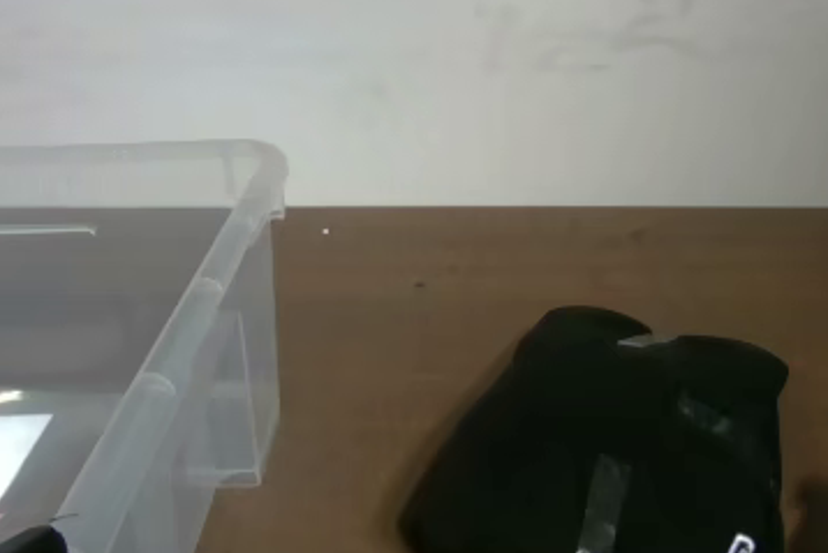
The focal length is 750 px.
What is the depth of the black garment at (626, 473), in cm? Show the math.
Real size ≈ 12.9 cm
Opposite edges: (464, 418), (780, 526)
Size in the image = √((780 - 464)² + (526 - 418)²) = 334 px
Distance from the camera = focal length × real size / size in the image = 750 × 12.9 / 334 = 29.0 cm
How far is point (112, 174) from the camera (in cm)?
35.2
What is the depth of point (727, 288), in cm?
50.6
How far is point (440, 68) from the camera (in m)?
0.581
